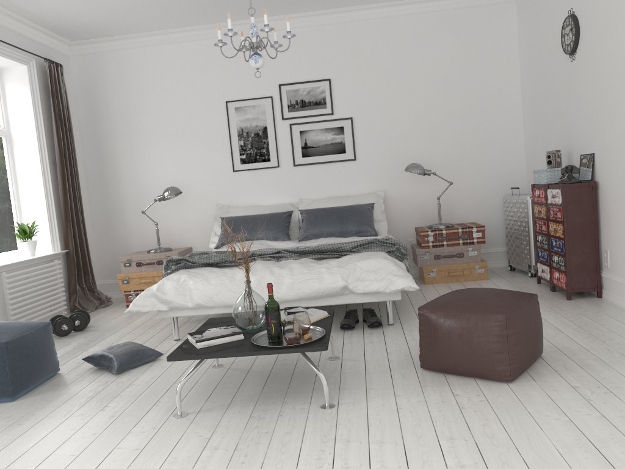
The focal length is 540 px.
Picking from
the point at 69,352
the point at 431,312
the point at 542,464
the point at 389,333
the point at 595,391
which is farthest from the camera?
the point at 69,352

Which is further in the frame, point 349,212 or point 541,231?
point 349,212

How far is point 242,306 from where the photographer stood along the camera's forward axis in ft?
9.83

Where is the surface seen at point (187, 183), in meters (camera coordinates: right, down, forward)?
(-1.48, -0.60, 6.37)

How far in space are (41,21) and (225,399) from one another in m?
4.60

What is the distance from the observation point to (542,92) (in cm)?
531

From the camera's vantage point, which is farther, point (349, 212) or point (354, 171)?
point (354, 171)

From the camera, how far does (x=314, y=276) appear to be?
3980 millimetres

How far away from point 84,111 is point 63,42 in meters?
0.78

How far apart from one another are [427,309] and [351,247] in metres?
1.43

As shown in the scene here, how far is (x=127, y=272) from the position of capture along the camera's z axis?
19.0 ft

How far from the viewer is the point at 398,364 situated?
3.22m

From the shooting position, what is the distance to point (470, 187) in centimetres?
611

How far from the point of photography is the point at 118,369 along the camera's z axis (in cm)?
350

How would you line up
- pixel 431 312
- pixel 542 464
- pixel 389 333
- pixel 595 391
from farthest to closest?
pixel 389 333 > pixel 431 312 > pixel 595 391 > pixel 542 464

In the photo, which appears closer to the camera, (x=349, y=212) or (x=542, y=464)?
(x=542, y=464)

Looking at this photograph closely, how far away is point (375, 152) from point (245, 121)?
1542 mm

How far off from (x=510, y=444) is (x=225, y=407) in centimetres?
141

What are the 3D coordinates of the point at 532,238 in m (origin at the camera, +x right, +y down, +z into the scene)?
(2.16, 0.04, 5.31)

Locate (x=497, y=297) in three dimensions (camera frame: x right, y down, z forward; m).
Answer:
(1.01, 0.34, 2.94)

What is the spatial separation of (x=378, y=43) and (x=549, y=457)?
500 centimetres

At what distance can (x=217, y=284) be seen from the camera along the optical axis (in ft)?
13.3

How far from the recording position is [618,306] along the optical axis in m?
4.02
